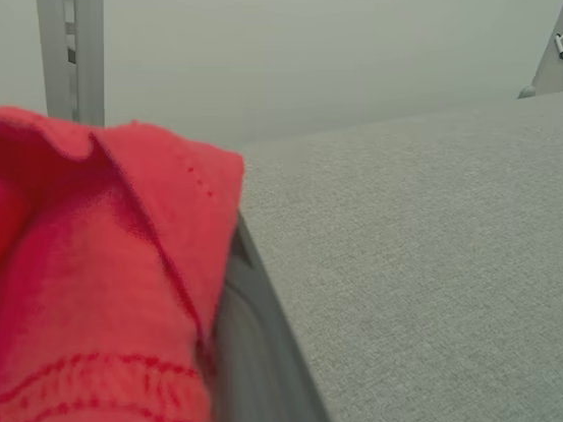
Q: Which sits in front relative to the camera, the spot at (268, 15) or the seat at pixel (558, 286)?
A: In the depth comparison of the spot at (268, 15) and the seat at pixel (558, 286), the closer one is the seat at pixel (558, 286).
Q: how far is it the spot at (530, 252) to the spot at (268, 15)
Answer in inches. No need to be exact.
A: The direct distance between the spot at (530, 252) and the spot at (268, 15) works out to 21 inches.
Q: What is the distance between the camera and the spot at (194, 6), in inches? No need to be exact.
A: From the viewpoint of this photo, the spot at (194, 6) is 27 inches away.
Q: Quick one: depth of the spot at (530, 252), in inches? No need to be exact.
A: As far as I can tell, the spot at (530, 252) is 14 inches from the camera.
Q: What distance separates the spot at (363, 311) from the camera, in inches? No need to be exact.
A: The spot at (363, 311) is at a depth of 12 inches.
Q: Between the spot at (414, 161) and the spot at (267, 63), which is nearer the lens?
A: Between the spot at (414, 161) and the spot at (267, 63), the nearer to the camera turns out to be the spot at (414, 161).
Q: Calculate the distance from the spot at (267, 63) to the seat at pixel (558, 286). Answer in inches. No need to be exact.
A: As the crow flies, the spot at (267, 63) to the seat at pixel (558, 286) is 23 inches.
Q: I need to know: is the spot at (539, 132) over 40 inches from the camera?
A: No.
